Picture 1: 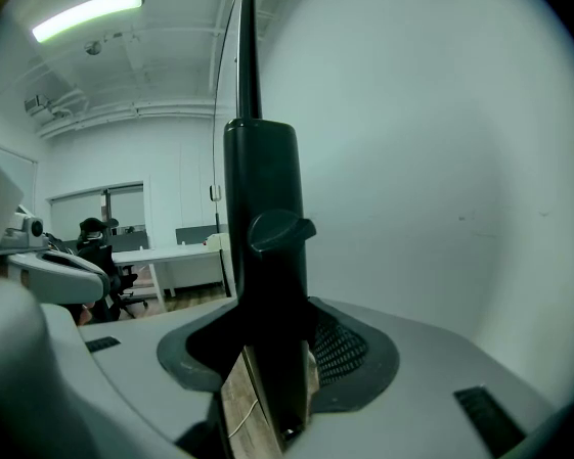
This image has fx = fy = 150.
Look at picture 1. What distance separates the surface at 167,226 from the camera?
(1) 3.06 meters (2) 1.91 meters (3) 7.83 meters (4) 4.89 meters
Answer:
(2)
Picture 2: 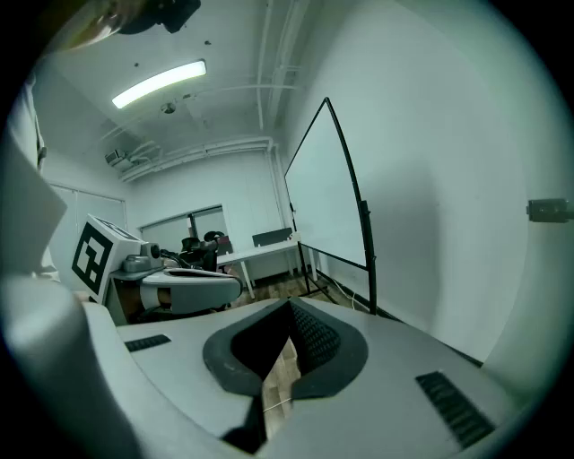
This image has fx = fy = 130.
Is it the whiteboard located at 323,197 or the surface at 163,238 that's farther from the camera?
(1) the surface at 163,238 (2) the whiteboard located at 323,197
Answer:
(1)
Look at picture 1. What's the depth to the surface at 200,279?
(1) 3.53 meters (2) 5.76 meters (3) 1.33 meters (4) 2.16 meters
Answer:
(4)
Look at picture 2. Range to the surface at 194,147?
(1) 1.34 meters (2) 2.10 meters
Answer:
(2)
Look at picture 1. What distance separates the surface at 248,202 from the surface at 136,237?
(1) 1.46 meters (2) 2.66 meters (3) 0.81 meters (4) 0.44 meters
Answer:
(2)
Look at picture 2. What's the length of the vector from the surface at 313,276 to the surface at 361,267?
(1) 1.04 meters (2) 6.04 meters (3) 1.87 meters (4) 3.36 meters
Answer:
(3)
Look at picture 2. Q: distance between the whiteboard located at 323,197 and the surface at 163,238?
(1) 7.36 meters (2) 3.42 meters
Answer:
(2)
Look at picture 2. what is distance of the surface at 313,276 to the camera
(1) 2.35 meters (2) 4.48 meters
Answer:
(1)
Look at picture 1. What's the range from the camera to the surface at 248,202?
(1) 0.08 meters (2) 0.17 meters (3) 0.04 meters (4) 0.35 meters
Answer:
(1)
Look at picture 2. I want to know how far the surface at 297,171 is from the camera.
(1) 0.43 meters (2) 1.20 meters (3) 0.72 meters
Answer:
(2)
